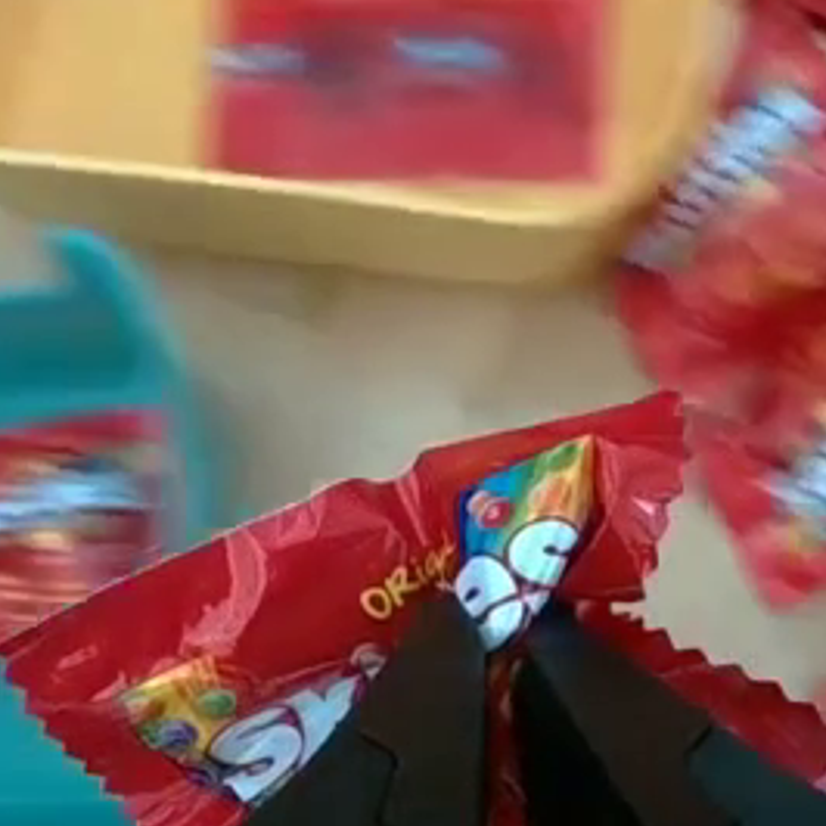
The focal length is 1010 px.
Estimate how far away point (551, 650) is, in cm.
9.1
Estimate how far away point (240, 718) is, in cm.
11.0
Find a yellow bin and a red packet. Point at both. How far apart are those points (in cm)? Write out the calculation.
Yellow bin: at (7, 41), depth ~ 29.0 cm
Red packet: at (392, 79), depth ~ 27.8 cm
Difference across the image ~ 11.3 cm
Depth difference = 29.0 - 27.8 = 1.2 cm
Distance = sqrt(difference across the image**2 + depth difference**2) = sqrt(11.3**2 + 1.2**2) = 11.4 cm
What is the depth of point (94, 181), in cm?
21.5
